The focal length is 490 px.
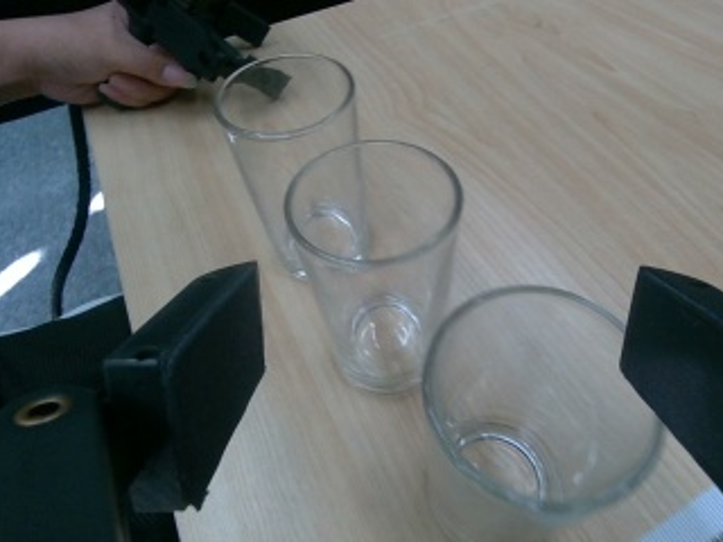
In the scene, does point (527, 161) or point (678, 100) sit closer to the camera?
point (527, 161)

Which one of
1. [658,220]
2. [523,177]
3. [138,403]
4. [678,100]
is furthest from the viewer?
[678,100]

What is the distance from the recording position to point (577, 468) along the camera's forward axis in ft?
0.612

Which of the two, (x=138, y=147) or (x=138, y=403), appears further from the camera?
(x=138, y=147)

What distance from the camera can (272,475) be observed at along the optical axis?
22.6cm

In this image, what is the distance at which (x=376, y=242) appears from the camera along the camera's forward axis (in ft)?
0.741

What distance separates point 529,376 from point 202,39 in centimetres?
31.4

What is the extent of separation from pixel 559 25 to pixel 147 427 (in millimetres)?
500

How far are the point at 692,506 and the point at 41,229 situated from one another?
1448 mm

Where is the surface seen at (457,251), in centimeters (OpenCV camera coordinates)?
(5.8, -1.2, 29.3)

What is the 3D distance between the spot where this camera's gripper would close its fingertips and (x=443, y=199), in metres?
0.079

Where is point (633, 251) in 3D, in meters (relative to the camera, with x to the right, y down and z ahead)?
(0.161, -0.011, 0.280)

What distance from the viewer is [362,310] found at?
18.2 cm

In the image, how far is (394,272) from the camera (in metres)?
0.161

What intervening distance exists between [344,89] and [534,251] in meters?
0.145

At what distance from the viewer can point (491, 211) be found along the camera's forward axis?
310 mm

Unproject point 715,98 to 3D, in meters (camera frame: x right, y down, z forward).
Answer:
(0.275, -0.135, 0.361)

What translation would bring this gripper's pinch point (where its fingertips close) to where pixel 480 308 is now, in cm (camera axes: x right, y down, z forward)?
(2.1, 0.5, 4.2)

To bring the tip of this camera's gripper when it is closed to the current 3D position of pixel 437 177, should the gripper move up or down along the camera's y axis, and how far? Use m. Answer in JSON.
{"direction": "up", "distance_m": 0.041}

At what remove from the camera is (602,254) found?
28.2cm

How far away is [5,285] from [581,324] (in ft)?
4.422

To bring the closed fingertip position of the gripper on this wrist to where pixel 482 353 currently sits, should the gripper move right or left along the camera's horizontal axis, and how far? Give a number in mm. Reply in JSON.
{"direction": "right", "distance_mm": 27}

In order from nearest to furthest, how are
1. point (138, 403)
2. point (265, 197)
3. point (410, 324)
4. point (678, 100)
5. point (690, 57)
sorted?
point (138, 403)
point (410, 324)
point (265, 197)
point (678, 100)
point (690, 57)

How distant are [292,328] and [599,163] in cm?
23.5

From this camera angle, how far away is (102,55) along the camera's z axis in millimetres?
372

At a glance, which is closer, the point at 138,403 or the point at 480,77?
the point at 138,403

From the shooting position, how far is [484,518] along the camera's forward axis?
0.146 meters
